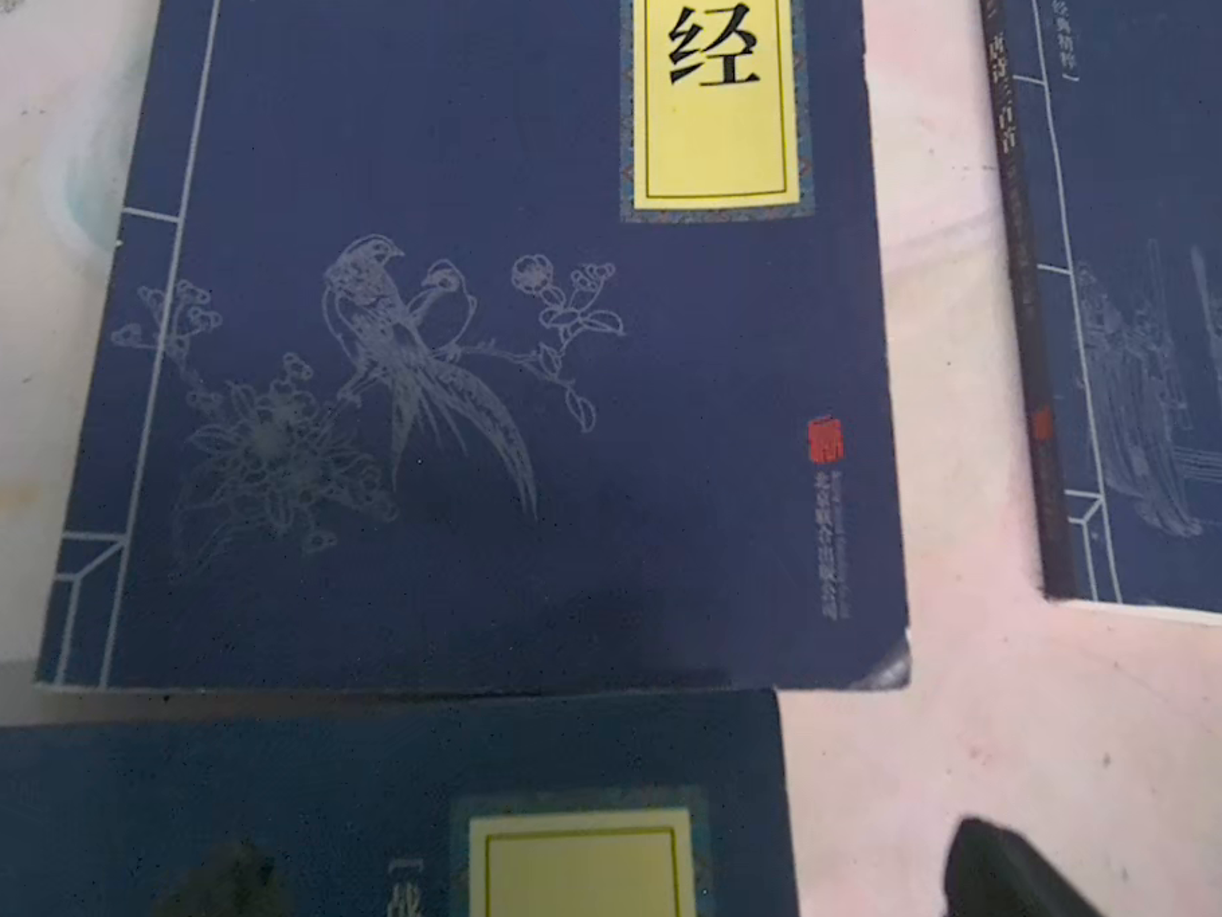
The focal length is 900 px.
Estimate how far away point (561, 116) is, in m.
0.167
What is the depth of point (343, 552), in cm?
13.9
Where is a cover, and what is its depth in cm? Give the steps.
Position in the image: (485, 435)
Edges: (129, 182), (873, 189)
Span in pixels = sqrt((873 - 129)^2 + (189 - 182)^2) = 744 px
Real span ≈ 12.6 cm
Distance from the camera = focal length * real span / span in pixels = 900 * 12.6 / 744 = 15.2 cm
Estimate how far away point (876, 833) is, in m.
0.160
